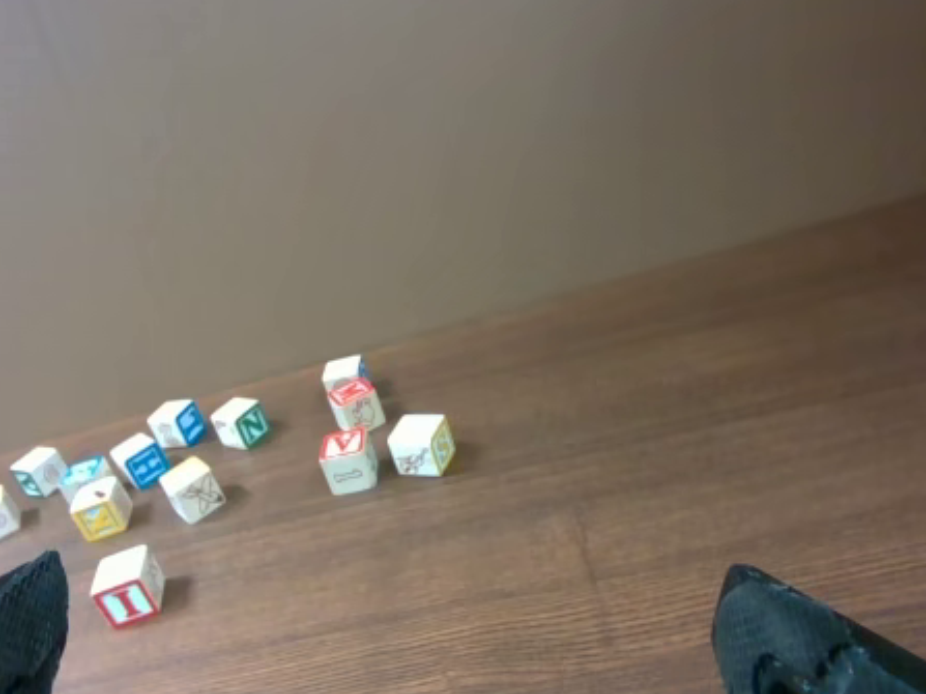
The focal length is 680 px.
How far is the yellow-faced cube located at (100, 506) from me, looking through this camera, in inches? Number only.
18.8
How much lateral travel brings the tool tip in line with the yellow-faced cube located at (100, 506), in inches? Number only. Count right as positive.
-8.2
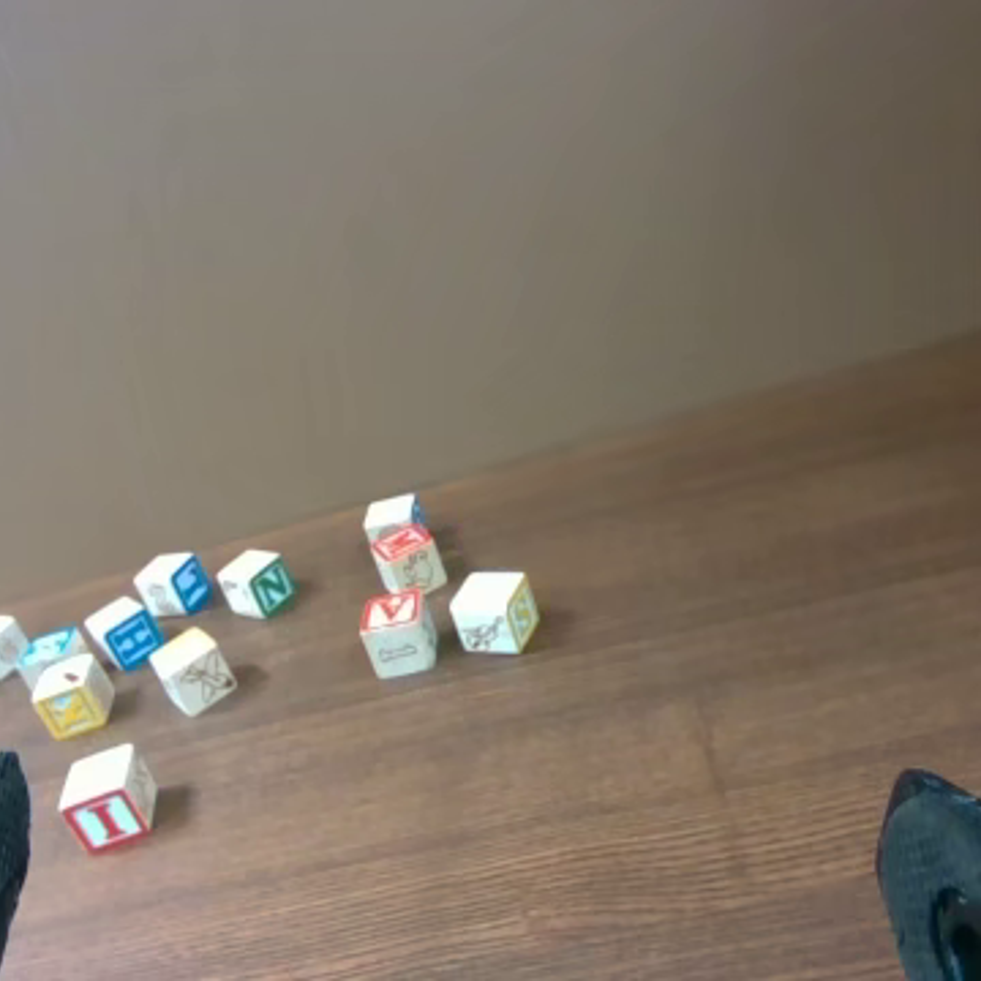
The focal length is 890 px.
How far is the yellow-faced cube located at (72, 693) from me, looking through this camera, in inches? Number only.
18.8
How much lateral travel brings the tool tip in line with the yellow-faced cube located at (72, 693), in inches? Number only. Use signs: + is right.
-8.2
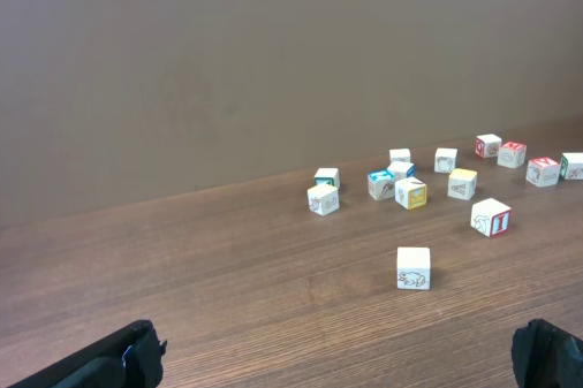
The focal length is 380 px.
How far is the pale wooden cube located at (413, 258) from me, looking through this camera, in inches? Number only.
14.1
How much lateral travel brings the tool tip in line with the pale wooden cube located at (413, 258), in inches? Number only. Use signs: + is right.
2.6
